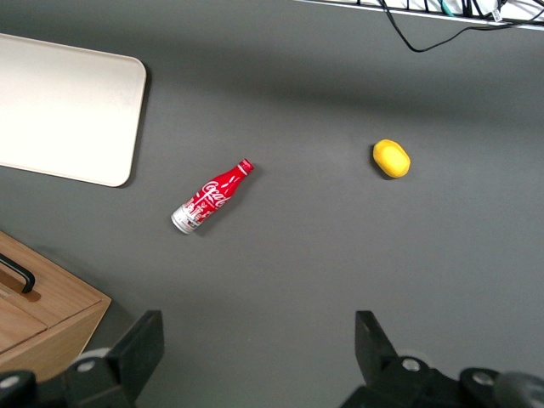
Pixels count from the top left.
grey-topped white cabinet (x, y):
not found
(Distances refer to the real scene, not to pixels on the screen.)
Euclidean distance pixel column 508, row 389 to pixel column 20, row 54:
90.6 centimetres
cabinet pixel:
column 50, row 320
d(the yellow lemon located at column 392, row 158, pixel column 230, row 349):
52.0 centimetres
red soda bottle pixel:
column 212, row 197
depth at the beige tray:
67.8 centimetres
